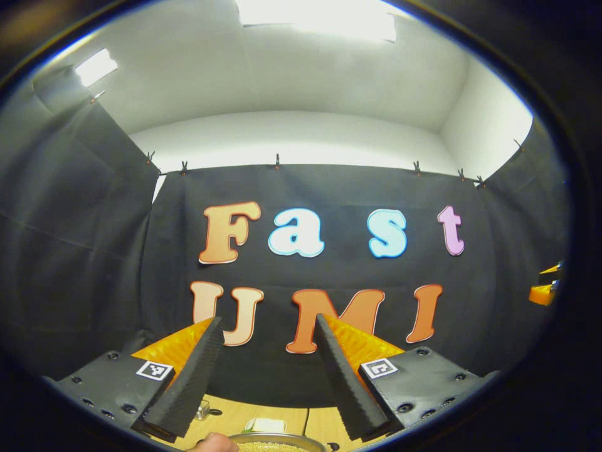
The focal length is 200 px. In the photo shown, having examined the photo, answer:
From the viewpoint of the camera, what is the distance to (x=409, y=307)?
1.632 feet

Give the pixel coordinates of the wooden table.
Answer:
(241, 418)

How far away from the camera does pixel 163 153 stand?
1221 millimetres

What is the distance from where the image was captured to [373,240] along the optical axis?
560 mm

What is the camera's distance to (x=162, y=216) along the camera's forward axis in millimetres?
606

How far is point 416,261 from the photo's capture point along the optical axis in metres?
0.532

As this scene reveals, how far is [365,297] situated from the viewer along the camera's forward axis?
1.697 ft

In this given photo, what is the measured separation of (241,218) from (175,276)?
35.6cm

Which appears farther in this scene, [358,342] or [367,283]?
[367,283]

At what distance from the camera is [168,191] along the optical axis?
639mm

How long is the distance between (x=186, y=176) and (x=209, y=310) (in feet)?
1.922

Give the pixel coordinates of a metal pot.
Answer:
(274,442)

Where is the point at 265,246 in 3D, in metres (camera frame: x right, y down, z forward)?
(-0.105, 0.070, 0.586)

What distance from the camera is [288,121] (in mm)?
1227

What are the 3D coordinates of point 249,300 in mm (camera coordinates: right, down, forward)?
(-146, 255, 545)

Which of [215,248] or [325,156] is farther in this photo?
[325,156]

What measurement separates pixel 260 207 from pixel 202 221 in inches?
8.38

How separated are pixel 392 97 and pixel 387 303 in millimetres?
1538

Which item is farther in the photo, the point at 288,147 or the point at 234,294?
the point at 288,147
